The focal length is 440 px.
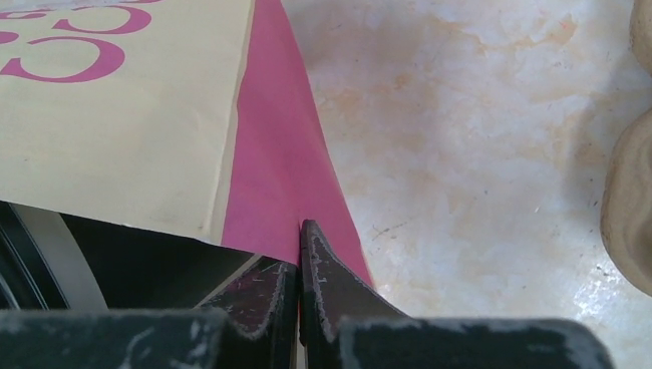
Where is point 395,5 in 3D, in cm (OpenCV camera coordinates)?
(5.5, -14.1, 33.7)

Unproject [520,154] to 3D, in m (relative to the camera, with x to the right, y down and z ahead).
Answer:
(0.137, -0.021, 0.309)

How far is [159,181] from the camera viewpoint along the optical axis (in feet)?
0.340

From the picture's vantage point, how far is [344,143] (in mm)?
361

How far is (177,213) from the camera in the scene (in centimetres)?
9.9

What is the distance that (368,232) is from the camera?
0.359 metres

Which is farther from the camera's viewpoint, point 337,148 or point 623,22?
point 337,148

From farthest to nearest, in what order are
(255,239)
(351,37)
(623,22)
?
(351,37) → (623,22) → (255,239)

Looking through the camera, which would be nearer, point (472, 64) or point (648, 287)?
point (648, 287)

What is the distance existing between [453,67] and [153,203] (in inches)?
10.90

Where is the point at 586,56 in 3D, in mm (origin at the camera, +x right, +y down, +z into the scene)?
(174, -85, 289)

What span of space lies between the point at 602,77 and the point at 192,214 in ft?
0.962

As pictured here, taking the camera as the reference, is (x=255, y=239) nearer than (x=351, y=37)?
Yes

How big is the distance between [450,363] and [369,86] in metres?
0.332

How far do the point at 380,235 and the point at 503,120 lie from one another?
12.7cm

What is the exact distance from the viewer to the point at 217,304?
3.12 inches

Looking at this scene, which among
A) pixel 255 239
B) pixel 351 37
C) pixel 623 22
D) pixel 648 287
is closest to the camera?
pixel 255 239

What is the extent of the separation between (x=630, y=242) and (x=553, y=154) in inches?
3.49

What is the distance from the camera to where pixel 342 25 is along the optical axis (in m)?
0.355

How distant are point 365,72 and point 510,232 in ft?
0.537

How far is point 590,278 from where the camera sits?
298mm

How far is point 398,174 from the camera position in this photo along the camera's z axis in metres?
0.345

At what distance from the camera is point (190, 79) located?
128 mm
